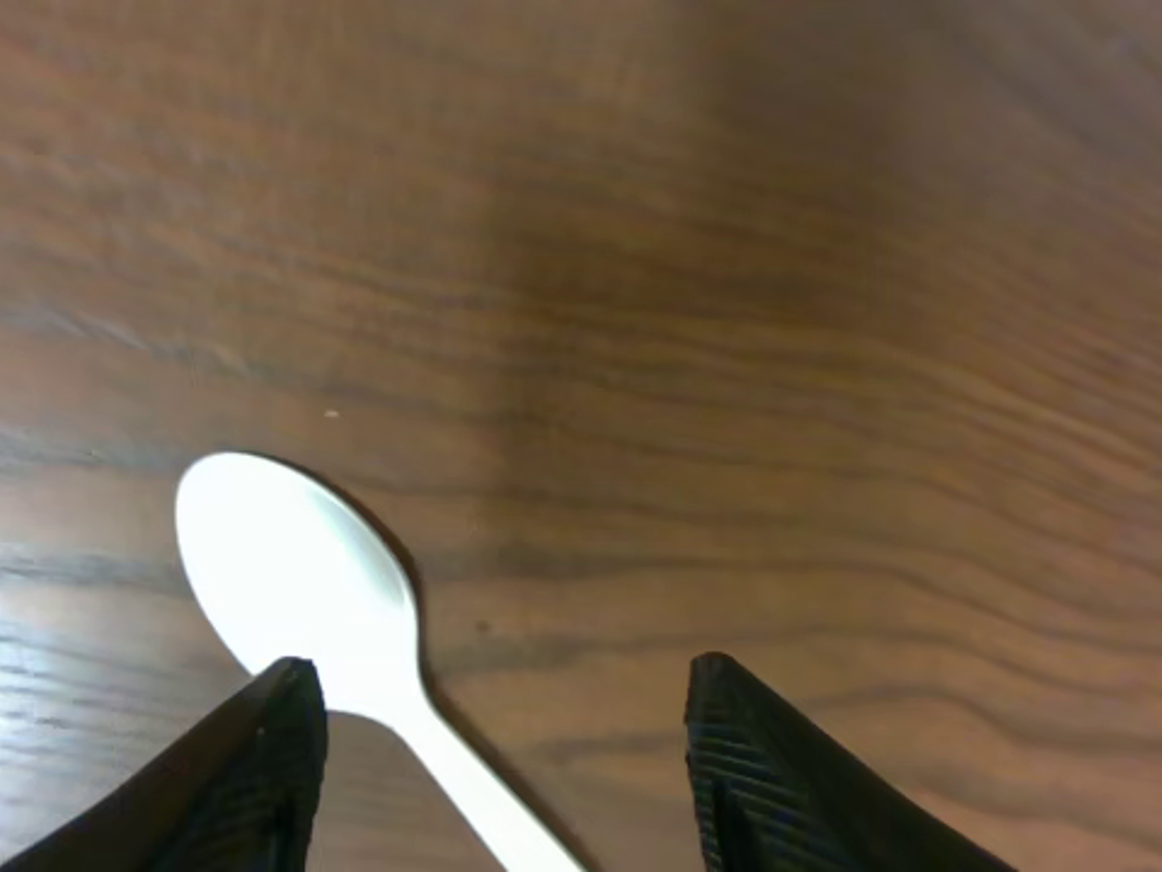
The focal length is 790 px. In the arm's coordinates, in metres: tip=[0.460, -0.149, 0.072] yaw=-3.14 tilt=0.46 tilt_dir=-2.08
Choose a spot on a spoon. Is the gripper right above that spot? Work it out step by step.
Spoon: pixel (296, 577)
Spot straight below the gripper: (407, 581)
Offset right in the picture ≈ -0.024 m
Offset up in the picture ≈ 0.002 m
Picture right, in the arm's axes = (cos(yaw), sin(yaw)) = (cos(-3.14), sin(-3.14)) = (-1.000, -0.002)
Picture up, in the arm's axes = (-sin(yaw), cos(yaw)) = (0.002, -1.000)
Move = offset right × picture right + offset up × picture up = -0.024 × (-1.000, -0.002) + 0.002 × (0.002, -1.000) = (0.024, -0.002) m
Target = tip + move = (0.460, -0.149) + (0.024, -0.002) = (0.484, -0.151) m
Distance to move = √(0.024² + (-0.002)²) = 0.024 m
Lined up (within 0.02 m)? 0.024 ≥ 0.02, so no
